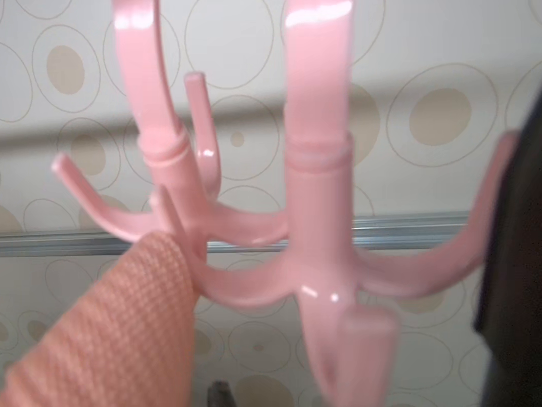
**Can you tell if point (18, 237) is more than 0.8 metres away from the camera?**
no

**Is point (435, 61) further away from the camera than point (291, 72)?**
yes

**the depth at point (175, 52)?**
0.402 metres

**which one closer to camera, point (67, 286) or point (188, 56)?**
point (188, 56)

